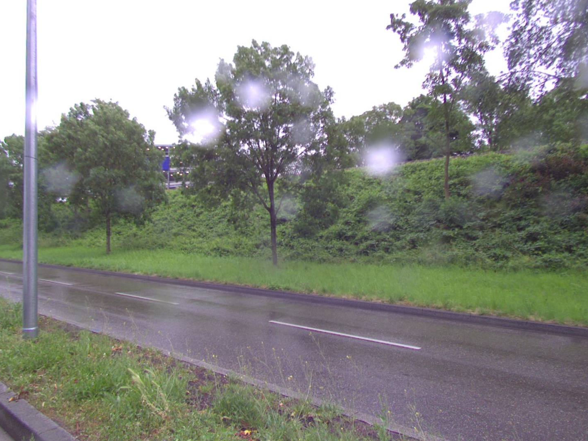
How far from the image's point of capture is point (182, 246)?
25213 mm

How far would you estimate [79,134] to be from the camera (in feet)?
80.8

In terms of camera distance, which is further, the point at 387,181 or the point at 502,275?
the point at 387,181

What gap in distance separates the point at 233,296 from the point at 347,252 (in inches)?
348

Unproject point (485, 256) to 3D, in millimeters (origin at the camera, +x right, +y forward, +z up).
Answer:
(6837, 15063, -1271)

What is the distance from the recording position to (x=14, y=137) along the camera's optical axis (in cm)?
3537

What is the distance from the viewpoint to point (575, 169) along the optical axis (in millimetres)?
18520

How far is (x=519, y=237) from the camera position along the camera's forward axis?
51.2 ft

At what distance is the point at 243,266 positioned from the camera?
18.6 meters

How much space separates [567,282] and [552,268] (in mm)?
2084

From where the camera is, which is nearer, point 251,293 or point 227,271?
point 251,293

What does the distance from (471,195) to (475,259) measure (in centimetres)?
630

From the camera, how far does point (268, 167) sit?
1652 cm

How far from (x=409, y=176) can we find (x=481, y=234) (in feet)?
28.2

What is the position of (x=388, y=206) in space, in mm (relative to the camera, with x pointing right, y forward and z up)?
(5103, 22579, 752)

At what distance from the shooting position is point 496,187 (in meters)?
19.4

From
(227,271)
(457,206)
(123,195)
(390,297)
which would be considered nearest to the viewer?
(390,297)

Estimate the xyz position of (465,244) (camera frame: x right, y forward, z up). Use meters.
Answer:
(6.86, 16.86, -0.93)

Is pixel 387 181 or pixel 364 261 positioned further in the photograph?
pixel 387 181

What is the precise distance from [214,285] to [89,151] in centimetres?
1494

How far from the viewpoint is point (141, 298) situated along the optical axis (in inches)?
423

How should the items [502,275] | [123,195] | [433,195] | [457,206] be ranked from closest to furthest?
[502,275] → [457,206] → [433,195] → [123,195]

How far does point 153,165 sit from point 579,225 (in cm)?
2312
